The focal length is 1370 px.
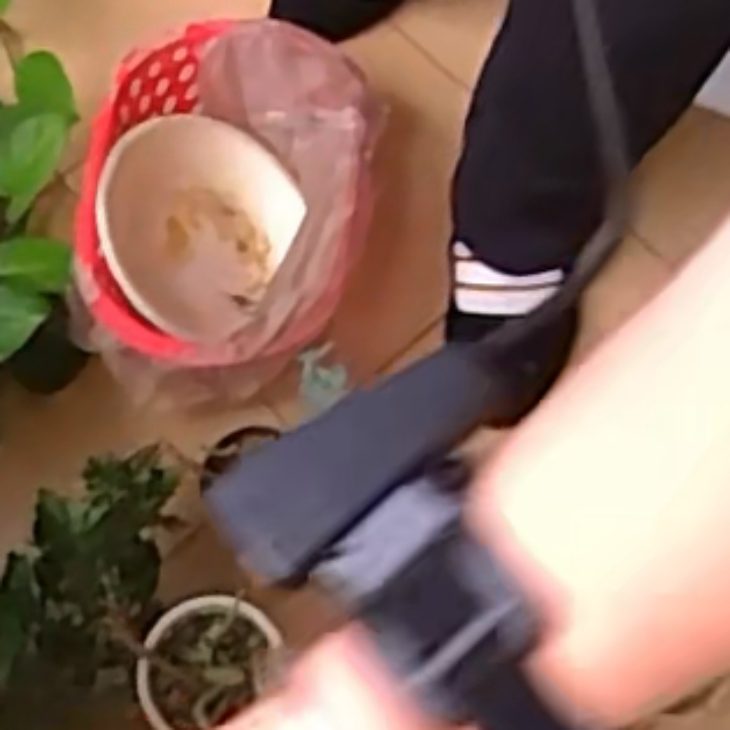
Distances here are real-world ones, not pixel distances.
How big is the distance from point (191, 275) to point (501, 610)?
753mm

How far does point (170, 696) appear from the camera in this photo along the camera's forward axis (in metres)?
0.834

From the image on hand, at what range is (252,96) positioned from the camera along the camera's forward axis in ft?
3.364

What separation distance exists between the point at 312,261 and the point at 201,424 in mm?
161

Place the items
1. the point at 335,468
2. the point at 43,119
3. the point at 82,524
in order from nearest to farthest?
the point at 335,468
the point at 82,524
the point at 43,119

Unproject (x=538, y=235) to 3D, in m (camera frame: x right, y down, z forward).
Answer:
(0.118, -0.089, 0.955)

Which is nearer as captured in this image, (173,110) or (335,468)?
(335,468)

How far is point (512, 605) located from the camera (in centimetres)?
27.3

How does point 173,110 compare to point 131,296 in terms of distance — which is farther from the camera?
point 173,110

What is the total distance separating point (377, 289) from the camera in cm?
106.9

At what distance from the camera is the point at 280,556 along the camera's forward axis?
0.311 m

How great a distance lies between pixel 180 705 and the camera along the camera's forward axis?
2.734ft

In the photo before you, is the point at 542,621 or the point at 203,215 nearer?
the point at 542,621

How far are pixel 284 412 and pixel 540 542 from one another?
2.451 ft

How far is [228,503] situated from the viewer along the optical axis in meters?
0.319

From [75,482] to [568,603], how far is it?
2.480 ft

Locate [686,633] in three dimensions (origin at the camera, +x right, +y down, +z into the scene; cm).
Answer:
(6.0, 5.0, 27.3)

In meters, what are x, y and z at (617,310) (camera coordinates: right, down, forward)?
(0.180, -0.041, 1.011)

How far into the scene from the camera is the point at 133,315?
0.925 metres

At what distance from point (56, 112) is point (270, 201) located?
182 millimetres

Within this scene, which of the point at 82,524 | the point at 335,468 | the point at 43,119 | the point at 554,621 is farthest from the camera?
the point at 43,119

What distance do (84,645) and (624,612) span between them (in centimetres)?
64.4

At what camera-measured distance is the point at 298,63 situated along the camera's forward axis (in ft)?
3.210
